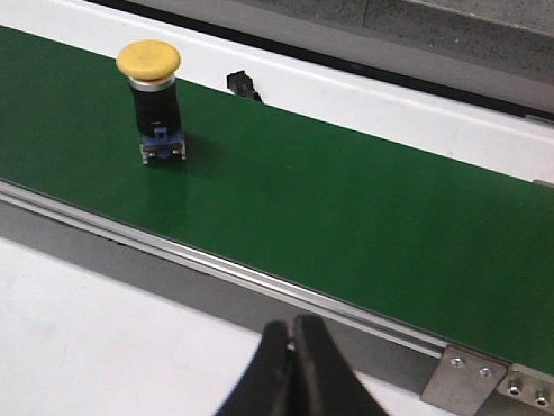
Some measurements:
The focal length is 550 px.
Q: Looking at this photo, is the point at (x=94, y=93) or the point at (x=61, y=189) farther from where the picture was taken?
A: the point at (x=94, y=93)
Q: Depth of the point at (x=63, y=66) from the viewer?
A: approx. 45.1 centimetres
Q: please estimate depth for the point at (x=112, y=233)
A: approx. 35.2 centimetres
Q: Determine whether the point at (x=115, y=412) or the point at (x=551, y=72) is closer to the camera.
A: the point at (x=115, y=412)
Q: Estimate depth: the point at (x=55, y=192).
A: approx. 35.6 centimetres
